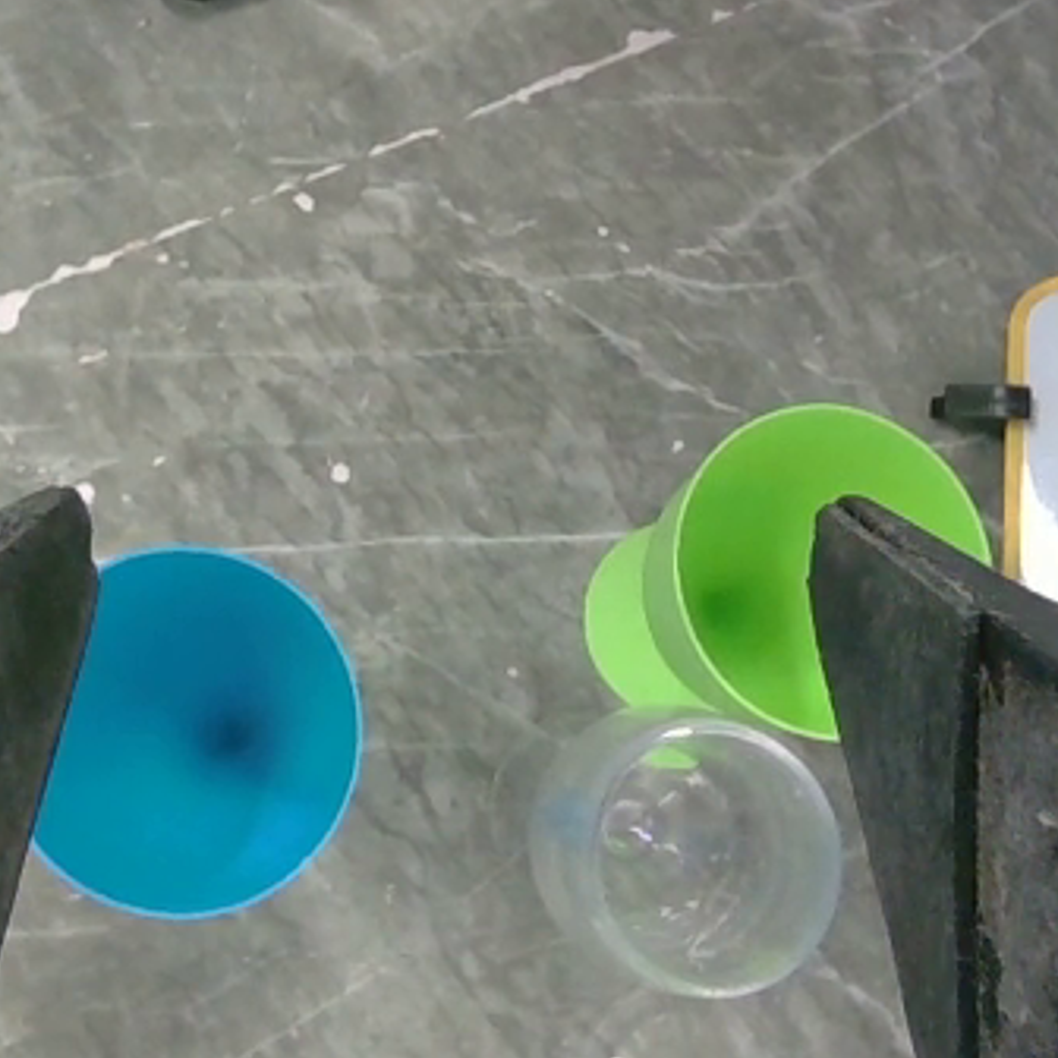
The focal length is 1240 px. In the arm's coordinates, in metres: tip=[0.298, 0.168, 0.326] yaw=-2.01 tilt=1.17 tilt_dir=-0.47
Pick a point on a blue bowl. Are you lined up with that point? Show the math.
Blue bowl: pixel (199, 788)
Where the gripper would land if lowered vertically: (417, 662)
Gap right in the picture ≈ -0.069 m
Gap up in the picture ≈ -0.042 m
Picture right, in the arm's axes = (cos(yaw), sin(yaw)) = (cos(-2.01), sin(-2.01)) = (-0.425, -0.905)
Picture up, in the arm's axes = (-sin(yaw), cos(yaw)) = (0.905, -0.425)
Move = gap right × picture right + gap up × picture up = -0.069 × (-0.425, -0.905) + (-0.042) × (0.905, -0.425) = (-0.009, 0.080) m
Goal = tip + move = (0.298, 0.168) + (-0.009, 0.080) = (0.289, 0.248) m
Distance to move = √((-0.009)² + 0.080²) = 0.081 m
Lined up (within 0.02 m)? 0.081 ≥ 0.02, so no
